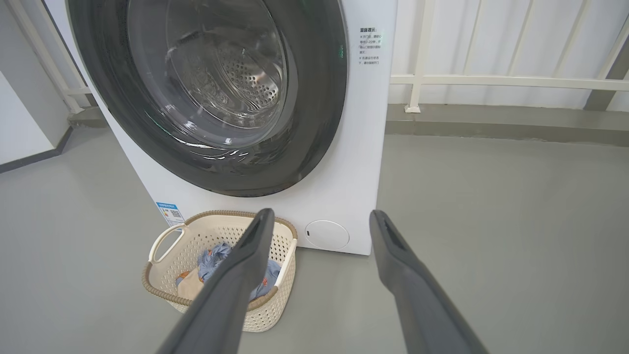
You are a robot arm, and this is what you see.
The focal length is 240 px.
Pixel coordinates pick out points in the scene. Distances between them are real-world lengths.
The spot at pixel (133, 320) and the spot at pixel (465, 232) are 80.7 cm apart.
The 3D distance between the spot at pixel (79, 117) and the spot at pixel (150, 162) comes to 145.0 cm.
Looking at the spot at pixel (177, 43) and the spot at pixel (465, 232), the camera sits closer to the spot at pixel (177, 43).
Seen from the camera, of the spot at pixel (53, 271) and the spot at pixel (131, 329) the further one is the spot at pixel (53, 271).
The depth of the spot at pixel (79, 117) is 144.9 cm.
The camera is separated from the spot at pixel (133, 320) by 50.3 cm.
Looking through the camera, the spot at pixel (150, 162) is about 54.5 cm away.
